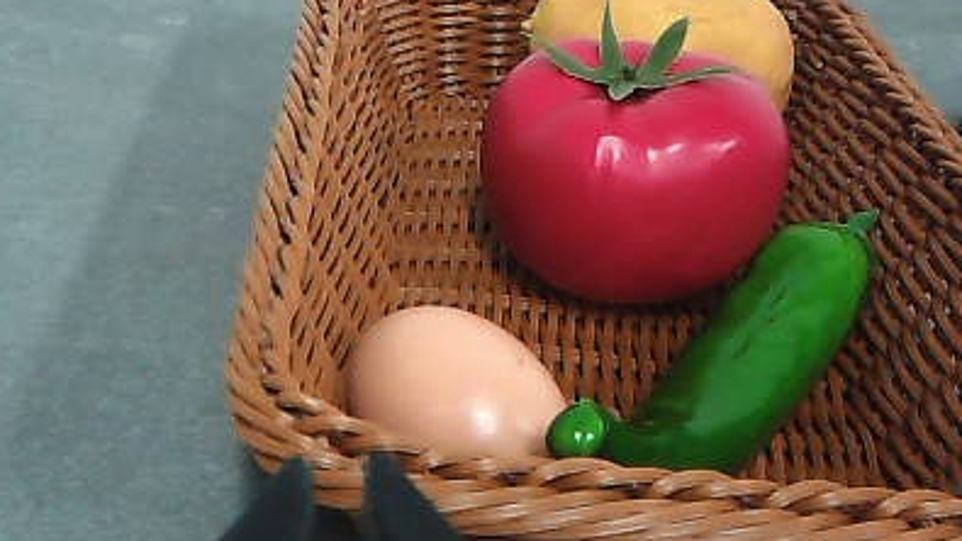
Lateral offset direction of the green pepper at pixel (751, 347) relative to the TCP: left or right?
right

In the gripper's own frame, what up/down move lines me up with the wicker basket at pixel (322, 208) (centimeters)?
down 2.6 centimeters

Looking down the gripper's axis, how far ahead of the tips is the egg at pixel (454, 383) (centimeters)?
12.1 centimeters

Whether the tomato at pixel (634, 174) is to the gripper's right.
yes

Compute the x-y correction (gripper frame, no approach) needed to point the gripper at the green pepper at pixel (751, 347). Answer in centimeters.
right 10.4 centimeters, down 5.8 centimeters

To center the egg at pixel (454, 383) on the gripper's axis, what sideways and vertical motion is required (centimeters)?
right 2.5 centimeters, down 5.3 centimeters

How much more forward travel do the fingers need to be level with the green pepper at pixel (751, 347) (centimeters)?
15.0 centimeters

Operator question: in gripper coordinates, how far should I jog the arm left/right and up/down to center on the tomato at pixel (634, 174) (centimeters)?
right 8.0 centimeters, down 2.3 centimeters

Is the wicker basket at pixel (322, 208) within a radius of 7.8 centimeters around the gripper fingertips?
no

